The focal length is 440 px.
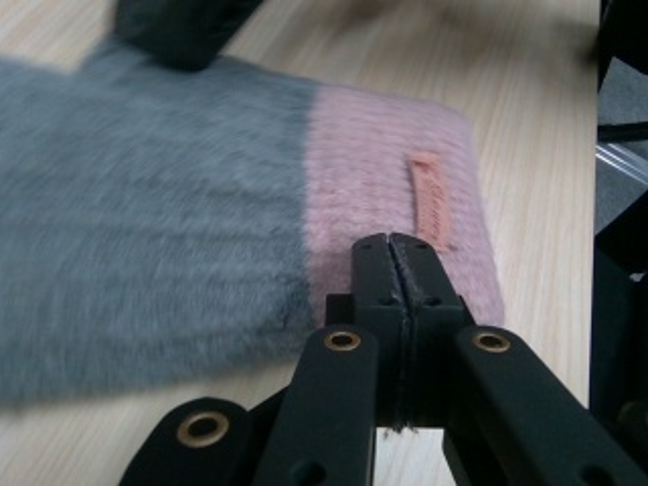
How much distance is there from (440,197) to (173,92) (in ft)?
0.287

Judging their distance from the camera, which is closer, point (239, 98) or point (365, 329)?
point (365, 329)

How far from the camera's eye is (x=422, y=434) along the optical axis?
4.40 inches

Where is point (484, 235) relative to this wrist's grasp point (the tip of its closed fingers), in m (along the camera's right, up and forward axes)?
(0.038, 0.010, 0.033)

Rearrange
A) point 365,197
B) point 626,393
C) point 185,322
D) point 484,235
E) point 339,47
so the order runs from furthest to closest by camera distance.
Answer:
1. point 626,393
2. point 339,47
3. point 484,235
4. point 365,197
5. point 185,322

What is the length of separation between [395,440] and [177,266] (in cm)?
6.9

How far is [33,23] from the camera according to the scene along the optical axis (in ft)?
0.444

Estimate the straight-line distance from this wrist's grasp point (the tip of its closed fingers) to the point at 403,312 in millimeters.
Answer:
37

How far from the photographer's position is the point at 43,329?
0.286 feet

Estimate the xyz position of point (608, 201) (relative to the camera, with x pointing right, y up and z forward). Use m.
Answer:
(0.790, 0.115, 1.168)

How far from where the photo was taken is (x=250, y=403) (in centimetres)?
9.1

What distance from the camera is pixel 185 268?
3.72 inches

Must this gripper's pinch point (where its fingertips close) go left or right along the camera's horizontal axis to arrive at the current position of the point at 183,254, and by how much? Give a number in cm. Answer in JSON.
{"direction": "left", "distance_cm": 4.6}

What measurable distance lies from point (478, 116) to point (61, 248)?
0.150 meters

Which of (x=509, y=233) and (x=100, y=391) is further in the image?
(x=509, y=233)

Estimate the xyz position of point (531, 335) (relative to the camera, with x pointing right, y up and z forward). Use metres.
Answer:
(0.066, -0.029, 0.135)

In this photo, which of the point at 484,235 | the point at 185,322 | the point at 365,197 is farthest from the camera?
the point at 484,235

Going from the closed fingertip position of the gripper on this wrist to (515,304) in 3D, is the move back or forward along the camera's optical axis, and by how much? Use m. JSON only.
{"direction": "forward", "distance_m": 0.025}

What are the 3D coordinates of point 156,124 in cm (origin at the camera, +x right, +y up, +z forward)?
(-4.6, 3.3, 12.6)

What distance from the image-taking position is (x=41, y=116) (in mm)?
108

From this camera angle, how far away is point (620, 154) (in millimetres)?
1263

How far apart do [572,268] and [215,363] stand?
0.416ft

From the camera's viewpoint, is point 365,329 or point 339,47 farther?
point 339,47

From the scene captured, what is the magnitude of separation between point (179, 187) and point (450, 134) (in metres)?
0.098

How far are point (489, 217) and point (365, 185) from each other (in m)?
0.053

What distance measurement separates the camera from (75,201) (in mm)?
95

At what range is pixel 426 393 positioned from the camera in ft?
0.249
